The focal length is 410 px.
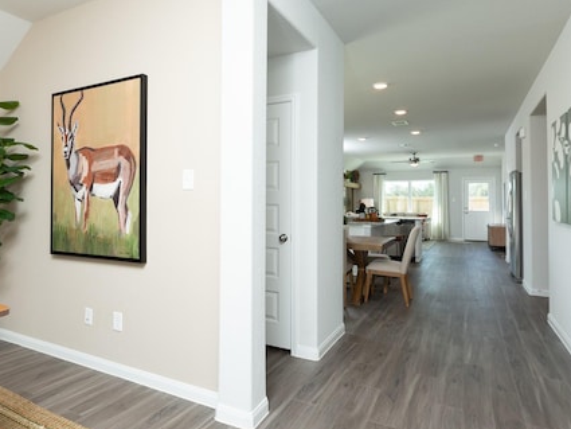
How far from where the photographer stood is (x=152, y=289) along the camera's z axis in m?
2.59

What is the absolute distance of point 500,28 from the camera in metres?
3.66

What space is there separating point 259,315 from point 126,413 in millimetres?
933

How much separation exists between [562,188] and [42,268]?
426cm

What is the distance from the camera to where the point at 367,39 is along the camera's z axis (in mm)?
3757

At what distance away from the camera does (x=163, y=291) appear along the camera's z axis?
2550 mm

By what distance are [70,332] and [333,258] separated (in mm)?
2196

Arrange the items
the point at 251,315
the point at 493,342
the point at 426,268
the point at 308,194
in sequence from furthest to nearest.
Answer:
the point at 426,268 → the point at 493,342 → the point at 308,194 → the point at 251,315

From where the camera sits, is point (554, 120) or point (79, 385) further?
point (554, 120)

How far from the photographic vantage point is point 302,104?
3.17m

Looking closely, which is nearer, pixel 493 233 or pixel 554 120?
pixel 554 120

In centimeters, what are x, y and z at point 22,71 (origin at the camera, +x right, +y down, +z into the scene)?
(-227, -123, 320)

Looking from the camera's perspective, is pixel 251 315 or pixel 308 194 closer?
pixel 251 315

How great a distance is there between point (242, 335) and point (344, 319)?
7.71 ft

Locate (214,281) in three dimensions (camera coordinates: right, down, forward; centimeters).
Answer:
(-43, 39, 239)

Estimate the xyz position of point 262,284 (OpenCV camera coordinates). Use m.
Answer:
(-0.14, 0.38, 2.28)

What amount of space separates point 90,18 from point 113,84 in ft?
2.10

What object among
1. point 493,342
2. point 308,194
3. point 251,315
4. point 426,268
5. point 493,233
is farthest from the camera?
point 493,233

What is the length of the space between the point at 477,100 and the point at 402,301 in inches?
121

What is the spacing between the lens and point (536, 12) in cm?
338

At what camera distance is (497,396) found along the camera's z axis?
2.73 metres

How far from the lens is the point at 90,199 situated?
2.78 m

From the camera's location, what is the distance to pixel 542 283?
5670 millimetres
